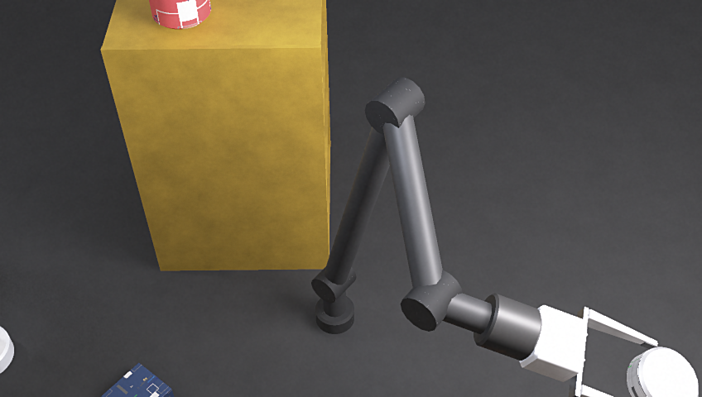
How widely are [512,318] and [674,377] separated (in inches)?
9.03

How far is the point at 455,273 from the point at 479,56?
2.146 ft

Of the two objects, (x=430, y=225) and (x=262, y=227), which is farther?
(x=262, y=227)

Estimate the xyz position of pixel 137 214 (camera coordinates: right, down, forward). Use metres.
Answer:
(-0.421, 0.032, 1.693)

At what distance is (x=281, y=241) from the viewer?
5.051ft

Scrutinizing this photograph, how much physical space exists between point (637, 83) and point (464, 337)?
2.699 feet

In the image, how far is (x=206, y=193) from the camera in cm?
144.6

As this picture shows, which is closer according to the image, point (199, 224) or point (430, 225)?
point (430, 225)

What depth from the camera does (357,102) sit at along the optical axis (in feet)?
6.297

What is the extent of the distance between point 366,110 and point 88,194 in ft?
2.847

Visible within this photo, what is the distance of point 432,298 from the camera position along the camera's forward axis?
100.6cm

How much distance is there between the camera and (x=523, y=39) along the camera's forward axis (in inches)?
81.62

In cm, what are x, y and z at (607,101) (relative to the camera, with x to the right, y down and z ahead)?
(57.1, -21.7, 191.7)

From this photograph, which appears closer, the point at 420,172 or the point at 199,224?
the point at 420,172

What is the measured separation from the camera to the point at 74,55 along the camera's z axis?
2.041m

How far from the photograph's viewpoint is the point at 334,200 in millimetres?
1716

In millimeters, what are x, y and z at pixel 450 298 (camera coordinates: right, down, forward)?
(118, 119, 1019)

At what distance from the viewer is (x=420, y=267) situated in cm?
102.2

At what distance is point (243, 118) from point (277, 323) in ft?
1.298

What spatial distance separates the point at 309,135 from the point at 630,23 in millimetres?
1122

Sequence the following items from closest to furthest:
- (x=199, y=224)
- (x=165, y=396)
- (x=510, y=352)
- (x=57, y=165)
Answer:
(x=510, y=352) < (x=165, y=396) < (x=199, y=224) < (x=57, y=165)

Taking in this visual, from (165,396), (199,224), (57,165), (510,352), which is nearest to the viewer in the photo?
(510,352)

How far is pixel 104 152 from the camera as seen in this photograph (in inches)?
71.39
